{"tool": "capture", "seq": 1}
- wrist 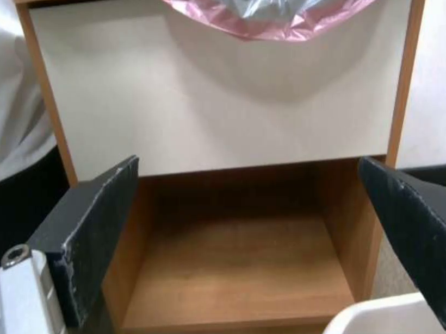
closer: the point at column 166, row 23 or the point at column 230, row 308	point at column 166, row 23
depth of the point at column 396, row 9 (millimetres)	226
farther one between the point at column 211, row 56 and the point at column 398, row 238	point at column 211, row 56
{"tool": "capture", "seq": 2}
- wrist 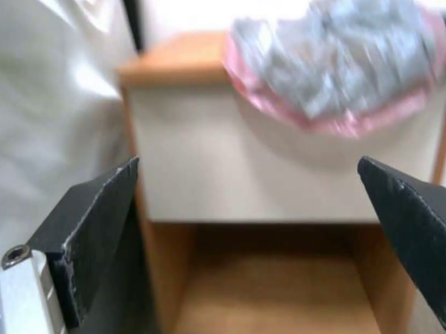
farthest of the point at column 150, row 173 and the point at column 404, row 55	point at column 150, row 173
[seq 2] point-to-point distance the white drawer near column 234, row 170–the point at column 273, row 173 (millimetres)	46
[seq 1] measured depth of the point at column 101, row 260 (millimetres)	92
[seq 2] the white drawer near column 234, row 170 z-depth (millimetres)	322
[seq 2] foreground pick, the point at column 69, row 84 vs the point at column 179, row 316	point at column 69, row 84
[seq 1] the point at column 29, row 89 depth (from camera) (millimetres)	321
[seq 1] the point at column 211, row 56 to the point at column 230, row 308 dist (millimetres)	306
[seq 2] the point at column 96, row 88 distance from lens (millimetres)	355
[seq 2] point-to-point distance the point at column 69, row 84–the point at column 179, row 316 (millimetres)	368
